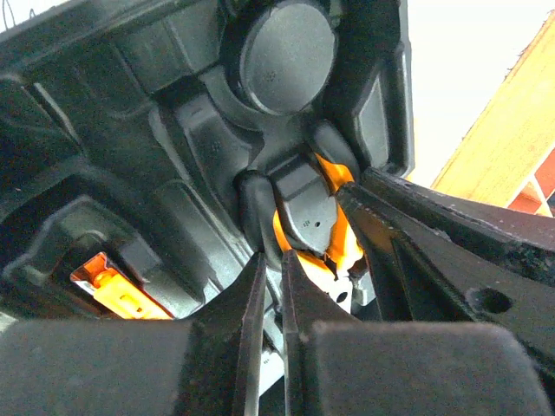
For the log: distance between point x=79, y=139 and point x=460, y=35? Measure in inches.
It comes to 6.8 in.
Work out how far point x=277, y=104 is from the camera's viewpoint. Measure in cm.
Approximately 11.0 cm.
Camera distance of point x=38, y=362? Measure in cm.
3.1 cm from the camera.
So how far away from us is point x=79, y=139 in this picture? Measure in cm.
I'd estimate 8.9 cm.
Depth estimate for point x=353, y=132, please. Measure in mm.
Somewhere near 128 mm.
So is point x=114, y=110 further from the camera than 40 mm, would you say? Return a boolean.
true
